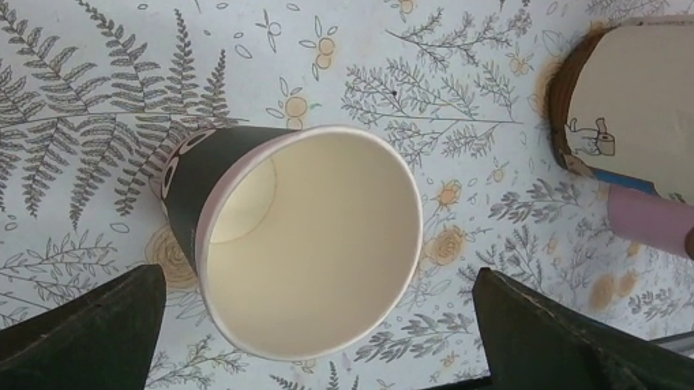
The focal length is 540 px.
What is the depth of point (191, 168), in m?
0.211
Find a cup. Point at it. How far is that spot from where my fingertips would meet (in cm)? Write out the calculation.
Where the fingertips would meet: at (319, 281), depth ≈ 14.9 cm
Cup: at (297, 224), depth ≈ 27.2 cm
Forward = object depth - fingertip depth = 27.2 - 14.9 = 12.3 cm
Right of the fingertips ≈ -1.2 cm
Down from the fingertips ≈ -1.4 cm
Total distance = sqrt(forward^2 + right^2 + down^2) = sqrt(12.3^2 + (-1.2)^2 + (-1.4)^2) = 12.4 cm
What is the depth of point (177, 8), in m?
0.246
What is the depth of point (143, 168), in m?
0.257
